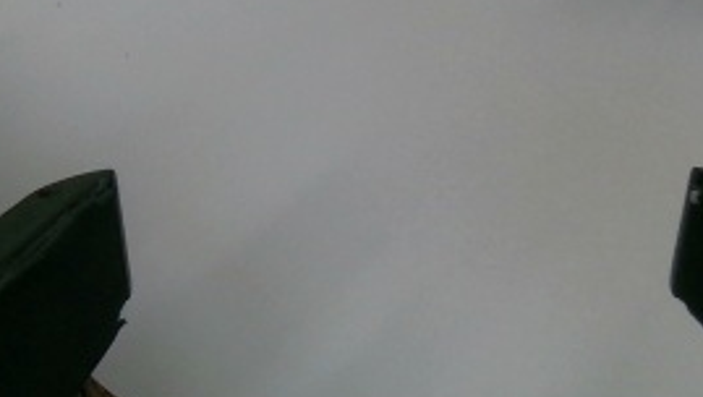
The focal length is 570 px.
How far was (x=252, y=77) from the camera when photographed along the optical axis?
0.29m

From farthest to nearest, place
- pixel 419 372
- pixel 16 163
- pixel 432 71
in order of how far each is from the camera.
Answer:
pixel 432 71 > pixel 16 163 > pixel 419 372

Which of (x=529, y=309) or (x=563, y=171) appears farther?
(x=563, y=171)

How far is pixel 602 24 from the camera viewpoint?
0.34 m

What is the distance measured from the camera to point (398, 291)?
0.24 m

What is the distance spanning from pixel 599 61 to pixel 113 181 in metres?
0.31

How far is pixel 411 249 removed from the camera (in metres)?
0.25

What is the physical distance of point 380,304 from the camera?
235mm

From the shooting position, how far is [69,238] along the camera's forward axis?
0.242ft

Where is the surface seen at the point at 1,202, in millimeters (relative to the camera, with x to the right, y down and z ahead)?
(-150, 2, 240)

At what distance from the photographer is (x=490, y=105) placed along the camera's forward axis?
0.30 meters

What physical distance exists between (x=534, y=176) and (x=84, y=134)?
216mm

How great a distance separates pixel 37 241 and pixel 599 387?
21.7 cm

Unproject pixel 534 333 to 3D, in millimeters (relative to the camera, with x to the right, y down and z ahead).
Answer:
(74, 54, 235)

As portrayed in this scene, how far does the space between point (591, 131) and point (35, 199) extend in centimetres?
27.8

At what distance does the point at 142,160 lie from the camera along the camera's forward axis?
0.26 metres

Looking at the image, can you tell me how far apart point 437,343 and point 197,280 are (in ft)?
0.33

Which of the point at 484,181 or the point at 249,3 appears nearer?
the point at 484,181

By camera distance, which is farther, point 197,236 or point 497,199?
point 497,199

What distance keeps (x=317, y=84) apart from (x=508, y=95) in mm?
103

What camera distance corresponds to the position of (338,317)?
23.0 centimetres

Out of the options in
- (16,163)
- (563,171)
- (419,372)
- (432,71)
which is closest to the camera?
(419,372)

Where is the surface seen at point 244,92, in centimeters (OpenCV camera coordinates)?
(-5.5, -5.4, 28.6)
